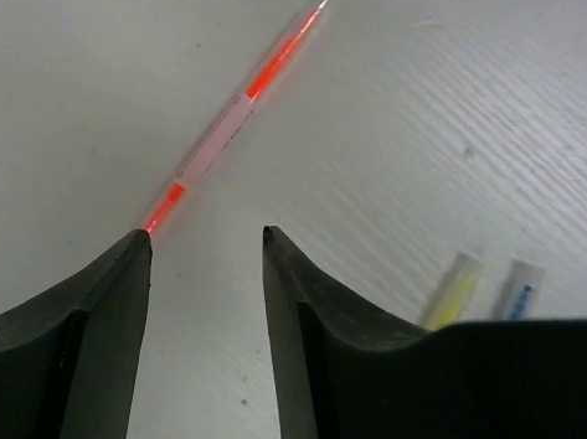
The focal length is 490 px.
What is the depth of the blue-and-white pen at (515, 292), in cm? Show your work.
True size: about 1.3 cm
Endpoints: (502, 287), (533, 299)
Size in the image = sqrt((533 - 502)^2 + (299 - 287)^2) = 33 px
Distance from the camera = focal length * true size / size in the image = 490 * 1.3 / 33 = 19.3 cm
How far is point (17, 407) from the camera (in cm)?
5.6
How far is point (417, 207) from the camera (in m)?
0.203
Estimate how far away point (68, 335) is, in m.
0.074
